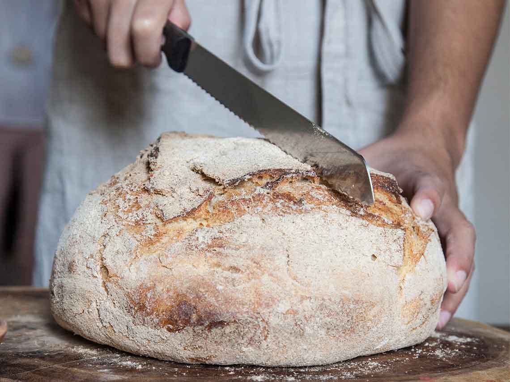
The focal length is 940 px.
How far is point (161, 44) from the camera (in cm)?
75.3
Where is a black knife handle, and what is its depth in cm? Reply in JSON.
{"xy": [176, 46], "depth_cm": 73.8}
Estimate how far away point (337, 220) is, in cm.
62.6
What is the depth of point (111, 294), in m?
0.629
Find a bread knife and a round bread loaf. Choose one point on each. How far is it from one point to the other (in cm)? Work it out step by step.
Bread knife: pixel (269, 116), depth ≈ 69.0 cm
Round bread loaf: pixel (243, 261), depth ≈ 60.5 cm
Gap across the image ≈ 10.2 cm
Depth gap = 69.0 - 60.5 = 8.5 cm
Total distance = sqrt(gap across the image^2 + depth gap^2) = sqrt(10.2^2 + 8.5^2) = 13.3 cm
